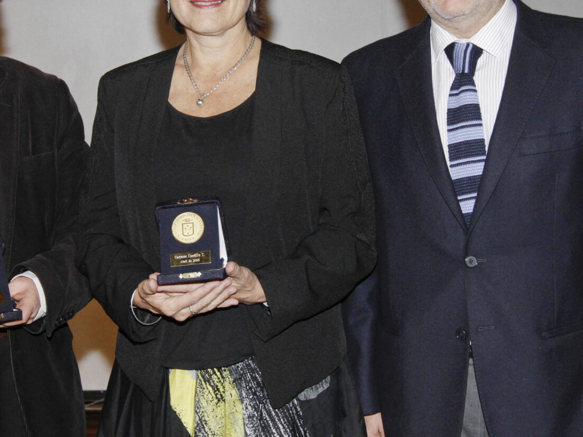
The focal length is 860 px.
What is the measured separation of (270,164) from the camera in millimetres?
1935

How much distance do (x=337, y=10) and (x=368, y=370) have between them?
3000 mm

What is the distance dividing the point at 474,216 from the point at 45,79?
3.72ft

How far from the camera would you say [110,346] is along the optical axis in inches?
189

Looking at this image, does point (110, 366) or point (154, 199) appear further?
point (110, 366)

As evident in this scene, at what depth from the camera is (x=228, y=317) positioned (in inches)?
76.0

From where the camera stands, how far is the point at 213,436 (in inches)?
75.3

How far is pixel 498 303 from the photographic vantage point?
194 cm

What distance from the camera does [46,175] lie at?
2108 mm

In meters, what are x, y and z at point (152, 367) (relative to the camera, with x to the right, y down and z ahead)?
(-0.31, 0.33, 1.91)

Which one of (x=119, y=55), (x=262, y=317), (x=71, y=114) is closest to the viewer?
(x=262, y=317)

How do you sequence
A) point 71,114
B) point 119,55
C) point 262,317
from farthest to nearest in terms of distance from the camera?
point 119,55 → point 71,114 → point 262,317

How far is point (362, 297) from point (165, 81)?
0.72 m

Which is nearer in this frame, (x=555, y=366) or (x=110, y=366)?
(x=555, y=366)

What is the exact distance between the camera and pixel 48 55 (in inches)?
183

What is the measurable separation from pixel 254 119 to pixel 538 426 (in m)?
0.93

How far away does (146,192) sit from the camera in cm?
196

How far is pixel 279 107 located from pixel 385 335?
23.8 inches

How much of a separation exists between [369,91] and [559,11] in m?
3.11

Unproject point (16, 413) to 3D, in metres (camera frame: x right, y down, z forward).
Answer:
(-0.64, 0.46, 1.97)

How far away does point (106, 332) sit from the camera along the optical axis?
15.7 feet

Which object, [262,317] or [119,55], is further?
[119,55]

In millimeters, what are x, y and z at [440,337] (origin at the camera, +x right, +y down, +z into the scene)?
(335, 268, 1984)
